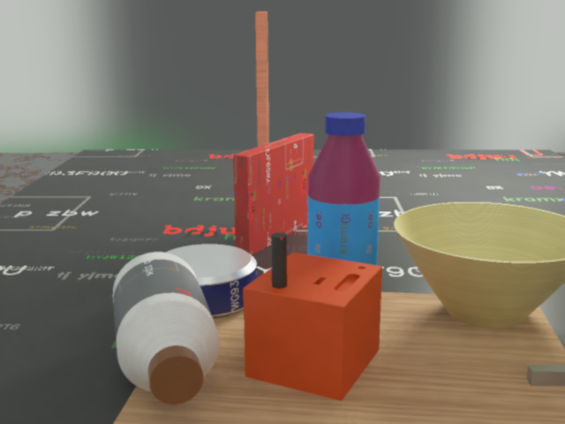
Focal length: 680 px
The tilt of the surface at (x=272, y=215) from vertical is 0°.
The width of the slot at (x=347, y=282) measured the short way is 9 millimeters.
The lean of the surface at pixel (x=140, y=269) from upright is 69°.
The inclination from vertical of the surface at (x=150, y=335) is 43°.
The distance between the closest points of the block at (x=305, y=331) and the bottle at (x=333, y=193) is 35 millimeters.
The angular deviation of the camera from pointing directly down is 74°.
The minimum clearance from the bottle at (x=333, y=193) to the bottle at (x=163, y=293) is 90 millimeters.
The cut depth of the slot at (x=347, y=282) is 3 millimeters.
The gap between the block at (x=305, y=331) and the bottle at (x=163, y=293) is 17 millimeters.
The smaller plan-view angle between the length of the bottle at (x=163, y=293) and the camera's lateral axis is 75°.
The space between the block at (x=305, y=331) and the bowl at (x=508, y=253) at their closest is 38 millimeters.
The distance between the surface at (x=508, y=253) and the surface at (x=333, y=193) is 172 millimeters.
